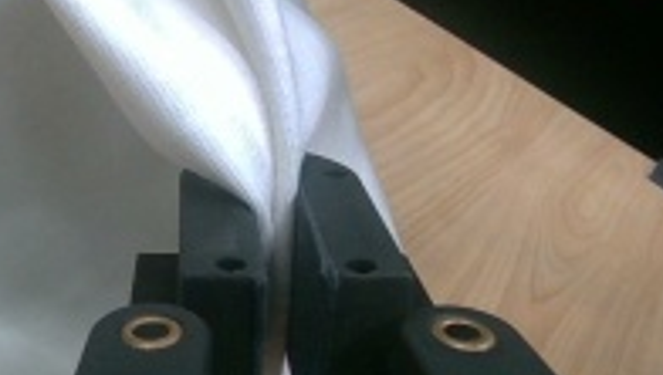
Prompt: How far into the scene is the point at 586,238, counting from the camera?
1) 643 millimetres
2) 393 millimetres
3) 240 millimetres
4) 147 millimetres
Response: 2

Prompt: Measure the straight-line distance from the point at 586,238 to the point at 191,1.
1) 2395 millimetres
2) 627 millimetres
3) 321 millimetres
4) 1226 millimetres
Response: 3

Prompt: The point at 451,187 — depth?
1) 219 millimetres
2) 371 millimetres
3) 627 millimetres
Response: 2

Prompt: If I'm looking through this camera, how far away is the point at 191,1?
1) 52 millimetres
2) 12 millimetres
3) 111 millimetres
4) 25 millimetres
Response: 3

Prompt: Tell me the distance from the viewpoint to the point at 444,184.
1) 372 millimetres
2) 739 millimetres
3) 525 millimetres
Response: 1

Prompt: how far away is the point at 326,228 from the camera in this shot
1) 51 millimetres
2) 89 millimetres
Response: 2

